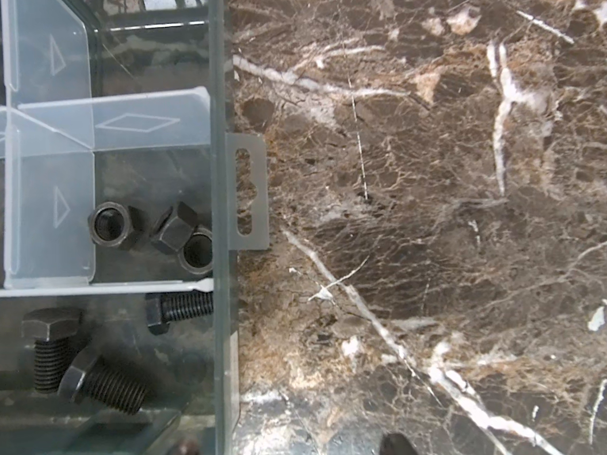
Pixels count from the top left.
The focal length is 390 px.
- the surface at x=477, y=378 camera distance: 18 cm
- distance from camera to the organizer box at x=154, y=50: 20 cm
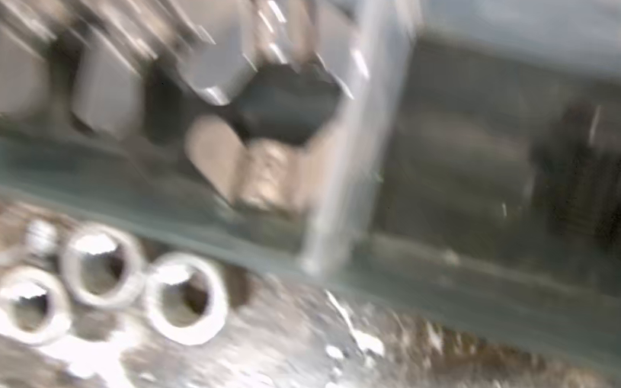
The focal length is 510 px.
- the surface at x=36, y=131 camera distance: 17 cm
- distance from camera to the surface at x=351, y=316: 16 cm
